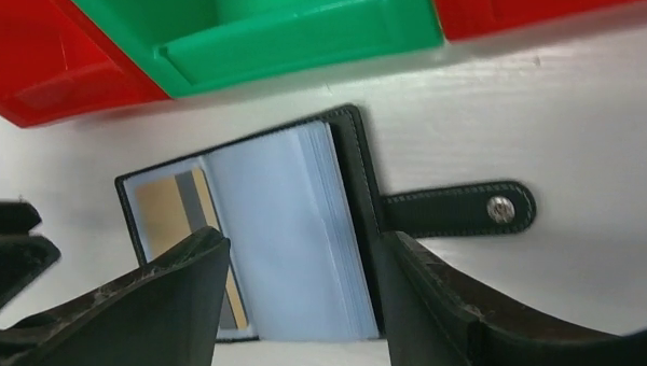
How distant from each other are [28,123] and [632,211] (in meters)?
0.29

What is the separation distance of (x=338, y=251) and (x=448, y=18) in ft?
0.35

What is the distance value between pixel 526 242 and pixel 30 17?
0.924 ft

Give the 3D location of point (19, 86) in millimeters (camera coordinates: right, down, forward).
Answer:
(-165, -53, 246)

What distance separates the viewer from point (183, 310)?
104mm

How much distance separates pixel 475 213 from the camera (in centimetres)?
18.7

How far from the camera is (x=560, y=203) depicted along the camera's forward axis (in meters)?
0.18

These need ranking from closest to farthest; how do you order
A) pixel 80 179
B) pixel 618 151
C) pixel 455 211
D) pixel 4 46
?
pixel 618 151, pixel 455 211, pixel 4 46, pixel 80 179

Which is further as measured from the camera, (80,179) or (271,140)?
(80,179)

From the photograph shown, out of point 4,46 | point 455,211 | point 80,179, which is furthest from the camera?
point 80,179

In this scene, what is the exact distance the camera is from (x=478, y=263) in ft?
0.63

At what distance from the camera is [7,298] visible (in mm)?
193

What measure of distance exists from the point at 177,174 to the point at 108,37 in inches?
3.38

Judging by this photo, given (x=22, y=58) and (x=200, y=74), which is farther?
(x=22, y=58)

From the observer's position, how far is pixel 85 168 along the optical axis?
289 millimetres

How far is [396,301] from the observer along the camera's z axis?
0.407 ft

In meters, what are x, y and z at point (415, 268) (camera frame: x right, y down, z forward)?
(0.021, 0.020, 0.108)

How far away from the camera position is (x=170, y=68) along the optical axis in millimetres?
189

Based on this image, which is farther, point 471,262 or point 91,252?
point 91,252

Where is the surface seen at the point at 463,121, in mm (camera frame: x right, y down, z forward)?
(55, -25, 186)

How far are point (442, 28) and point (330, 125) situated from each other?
70 mm

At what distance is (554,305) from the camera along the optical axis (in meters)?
0.18

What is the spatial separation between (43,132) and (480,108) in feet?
0.90
